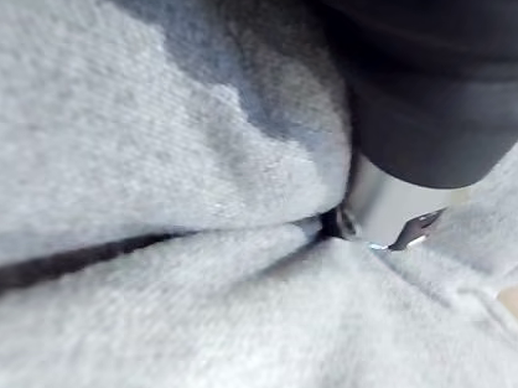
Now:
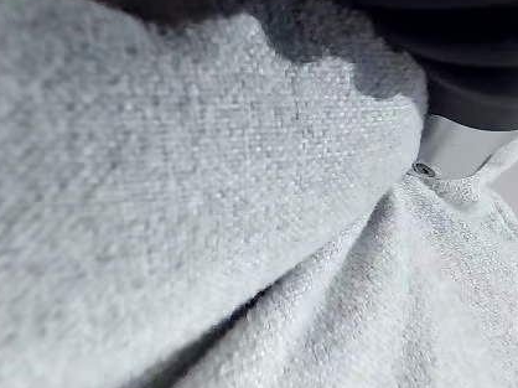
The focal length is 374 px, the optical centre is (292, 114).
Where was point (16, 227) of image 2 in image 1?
out of view
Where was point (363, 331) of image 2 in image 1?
out of view
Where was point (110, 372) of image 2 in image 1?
out of view
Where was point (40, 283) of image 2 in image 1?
out of view
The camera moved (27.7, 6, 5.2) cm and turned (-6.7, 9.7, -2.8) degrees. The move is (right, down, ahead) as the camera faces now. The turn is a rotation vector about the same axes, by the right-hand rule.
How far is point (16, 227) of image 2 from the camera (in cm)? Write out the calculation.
Match in image 1: out of view, so can't triangulate
Depth by eye ≈ 4.6 cm
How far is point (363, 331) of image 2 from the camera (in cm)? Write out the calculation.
Match in image 1: out of view, so can't triangulate
Depth by eye ≈ 7.3 cm
